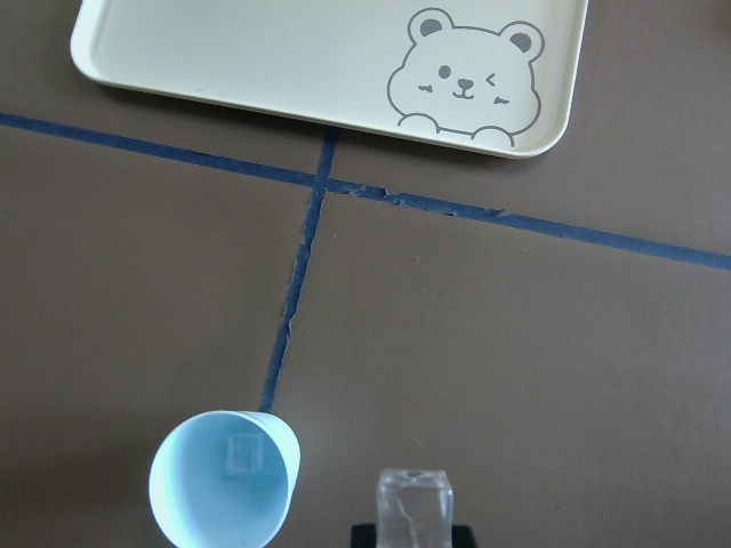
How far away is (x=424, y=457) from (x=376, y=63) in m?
0.288

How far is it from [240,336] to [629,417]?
0.888ft

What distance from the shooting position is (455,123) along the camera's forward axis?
1.270 ft

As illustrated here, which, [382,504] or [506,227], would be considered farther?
[506,227]

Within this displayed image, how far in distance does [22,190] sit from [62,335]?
0.119 meters

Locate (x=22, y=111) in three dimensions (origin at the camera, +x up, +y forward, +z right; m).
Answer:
(0.128, 0.416, -0.273)

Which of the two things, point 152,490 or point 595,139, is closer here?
point 152,490

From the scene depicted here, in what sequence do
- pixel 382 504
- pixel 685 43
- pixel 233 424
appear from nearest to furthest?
pixel 382 504 < pixel 233 424 < pixel 685 43

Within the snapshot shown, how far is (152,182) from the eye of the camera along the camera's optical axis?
0.399 m

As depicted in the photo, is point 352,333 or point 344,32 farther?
point 344,32

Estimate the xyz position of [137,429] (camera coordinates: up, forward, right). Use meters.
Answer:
(-0.111, 0.372, -0.162)

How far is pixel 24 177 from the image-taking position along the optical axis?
40.8 centimetres

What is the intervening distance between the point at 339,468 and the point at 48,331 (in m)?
0.235

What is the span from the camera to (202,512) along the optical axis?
1.027 feet

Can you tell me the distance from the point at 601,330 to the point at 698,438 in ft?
0.300

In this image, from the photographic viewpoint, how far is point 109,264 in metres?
0.392

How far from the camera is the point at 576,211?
37.2 cm

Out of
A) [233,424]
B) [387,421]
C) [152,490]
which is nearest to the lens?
[152,490]

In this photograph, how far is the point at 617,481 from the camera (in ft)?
1.128

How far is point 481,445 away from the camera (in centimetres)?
35.4

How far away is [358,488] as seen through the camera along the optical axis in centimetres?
35.5

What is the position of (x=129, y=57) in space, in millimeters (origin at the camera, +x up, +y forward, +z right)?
(169, 414, -186)

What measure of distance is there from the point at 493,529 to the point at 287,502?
0.492ft
